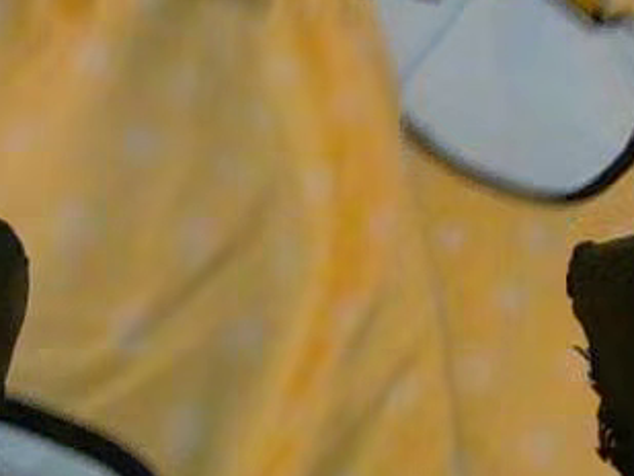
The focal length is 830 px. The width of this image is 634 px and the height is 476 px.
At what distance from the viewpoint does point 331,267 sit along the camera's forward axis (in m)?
0.249

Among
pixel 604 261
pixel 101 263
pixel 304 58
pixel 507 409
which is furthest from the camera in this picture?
pixel 304 58

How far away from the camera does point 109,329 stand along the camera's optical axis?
0.198 meters

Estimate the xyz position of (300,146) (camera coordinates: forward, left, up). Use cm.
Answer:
(27.1, 0.6, 3.0)

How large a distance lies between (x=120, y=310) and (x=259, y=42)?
0.122 metres

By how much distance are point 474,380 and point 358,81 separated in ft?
0.364

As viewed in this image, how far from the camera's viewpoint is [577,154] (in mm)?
309

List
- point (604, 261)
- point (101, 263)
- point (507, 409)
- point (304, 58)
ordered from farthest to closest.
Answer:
point (304, 58) → point (507, 409) → point (101, 263) → point (604, 261)

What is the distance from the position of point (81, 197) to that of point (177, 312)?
38 millimetres

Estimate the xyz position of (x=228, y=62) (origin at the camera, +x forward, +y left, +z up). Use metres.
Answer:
(0.265, 0.029, 0.057)

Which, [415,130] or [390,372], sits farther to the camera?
[415,130]

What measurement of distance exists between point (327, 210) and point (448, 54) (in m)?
0.103

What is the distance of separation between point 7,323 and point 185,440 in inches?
4.61

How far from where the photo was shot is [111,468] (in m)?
0.190

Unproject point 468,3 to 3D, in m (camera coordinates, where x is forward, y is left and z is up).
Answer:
(0.350, -0.063, 0.099)

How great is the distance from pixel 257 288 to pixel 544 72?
0.166 m

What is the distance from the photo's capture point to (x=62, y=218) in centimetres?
20.2

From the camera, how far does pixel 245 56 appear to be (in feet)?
0.899

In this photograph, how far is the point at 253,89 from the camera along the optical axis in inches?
10.60

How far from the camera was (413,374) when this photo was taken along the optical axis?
0.794 ft

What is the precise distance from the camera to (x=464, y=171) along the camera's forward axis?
29.3cm

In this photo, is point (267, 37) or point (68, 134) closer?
point (68, 134)
